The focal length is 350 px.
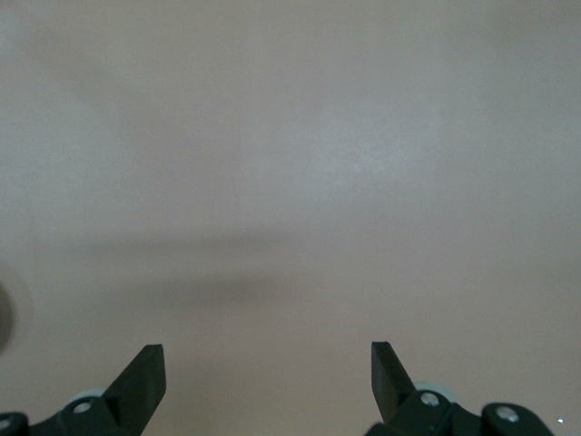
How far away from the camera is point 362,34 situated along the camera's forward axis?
22.49 inches

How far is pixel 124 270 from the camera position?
614 millimetres

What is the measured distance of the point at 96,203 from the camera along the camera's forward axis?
1.977 feet

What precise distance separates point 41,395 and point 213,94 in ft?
2.044

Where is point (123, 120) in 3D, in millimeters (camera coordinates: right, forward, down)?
(-286, 589, -167)

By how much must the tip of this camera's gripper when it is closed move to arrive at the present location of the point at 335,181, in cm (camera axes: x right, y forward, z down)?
(8.3, 43.3, -12.4)

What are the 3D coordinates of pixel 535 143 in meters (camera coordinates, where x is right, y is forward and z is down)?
(0.408, 0.586, -0.127)

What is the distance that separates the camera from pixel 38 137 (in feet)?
1.943

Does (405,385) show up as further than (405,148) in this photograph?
No

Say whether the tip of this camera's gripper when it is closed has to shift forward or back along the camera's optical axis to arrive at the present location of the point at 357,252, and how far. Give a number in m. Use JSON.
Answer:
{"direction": "forward", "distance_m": 0.443}

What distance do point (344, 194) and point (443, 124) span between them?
202 mm

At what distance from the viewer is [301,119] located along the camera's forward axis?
0.587 meters

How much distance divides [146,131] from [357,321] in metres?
0.488

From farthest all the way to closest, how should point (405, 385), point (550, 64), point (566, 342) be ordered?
point (566, 342), point (550, 64), point (405, 385)

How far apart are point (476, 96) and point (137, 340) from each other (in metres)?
0.720

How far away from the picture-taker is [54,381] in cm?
63.2

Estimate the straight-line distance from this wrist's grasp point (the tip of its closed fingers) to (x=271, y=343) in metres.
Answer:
0.489

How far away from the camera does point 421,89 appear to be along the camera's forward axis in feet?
1.901

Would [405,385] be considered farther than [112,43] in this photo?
No

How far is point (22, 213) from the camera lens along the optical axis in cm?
60.3

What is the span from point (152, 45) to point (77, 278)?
1.376 feet

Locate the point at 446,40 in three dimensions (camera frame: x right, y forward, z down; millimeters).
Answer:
(251, 571, -294)

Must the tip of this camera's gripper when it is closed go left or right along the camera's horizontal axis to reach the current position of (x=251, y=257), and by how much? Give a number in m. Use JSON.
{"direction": "left", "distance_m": 0.062}

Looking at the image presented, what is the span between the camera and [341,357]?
24.67 inches

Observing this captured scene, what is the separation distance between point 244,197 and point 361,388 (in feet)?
1.318

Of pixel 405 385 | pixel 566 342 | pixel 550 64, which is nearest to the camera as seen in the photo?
pixel 405 385

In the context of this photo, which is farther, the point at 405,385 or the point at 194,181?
the point at 194,181
